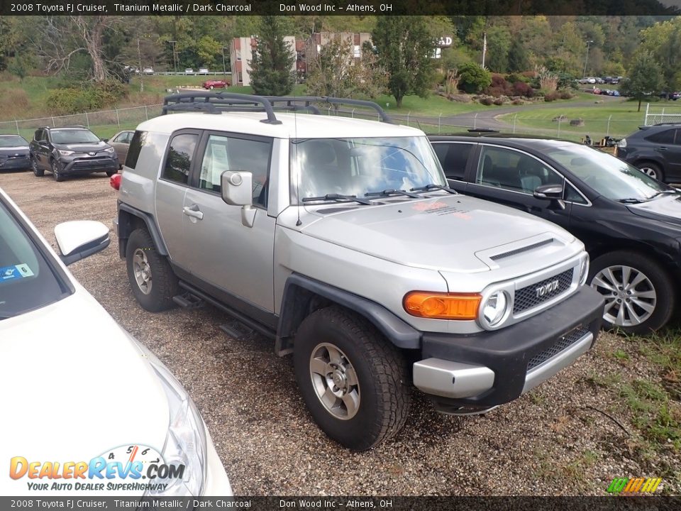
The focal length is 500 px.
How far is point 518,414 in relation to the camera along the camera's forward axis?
3.40 meters

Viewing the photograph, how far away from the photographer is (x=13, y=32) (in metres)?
57.5

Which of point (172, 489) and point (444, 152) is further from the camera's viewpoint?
point (444, 152)

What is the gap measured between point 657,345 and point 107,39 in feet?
207

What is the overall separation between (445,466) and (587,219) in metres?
2.95

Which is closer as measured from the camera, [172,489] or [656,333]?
[172,489]

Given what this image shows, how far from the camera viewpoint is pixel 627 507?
8.67 feet

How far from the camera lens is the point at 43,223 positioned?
9422 mm

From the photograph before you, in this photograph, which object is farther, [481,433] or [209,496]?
[481,433]

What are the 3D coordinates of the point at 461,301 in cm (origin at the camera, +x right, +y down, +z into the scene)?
(61, 23, 253)

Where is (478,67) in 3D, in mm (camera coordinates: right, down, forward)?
(18446, -25085, 66938)

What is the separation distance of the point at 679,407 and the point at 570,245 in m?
1.42

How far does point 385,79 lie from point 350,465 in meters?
54.2

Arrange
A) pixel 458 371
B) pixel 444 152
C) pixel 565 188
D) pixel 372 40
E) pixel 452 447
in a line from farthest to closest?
pixel 372 40, pixel 444 152, pixel 565 188, pixel 452 447, pixel 458 371

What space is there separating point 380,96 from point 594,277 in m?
54.5

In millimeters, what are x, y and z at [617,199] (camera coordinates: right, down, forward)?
(2624, -527, 4742)

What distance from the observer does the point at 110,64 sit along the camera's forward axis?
2121 inches

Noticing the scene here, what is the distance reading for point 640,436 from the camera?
3186 millimetres

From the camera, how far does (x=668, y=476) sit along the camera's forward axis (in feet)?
9.39

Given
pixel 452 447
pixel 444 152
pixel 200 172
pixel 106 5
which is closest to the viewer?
pixel 452 447

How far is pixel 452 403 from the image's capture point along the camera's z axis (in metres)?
2.60

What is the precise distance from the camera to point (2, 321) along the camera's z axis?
1954 millimetres

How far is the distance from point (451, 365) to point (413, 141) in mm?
2211
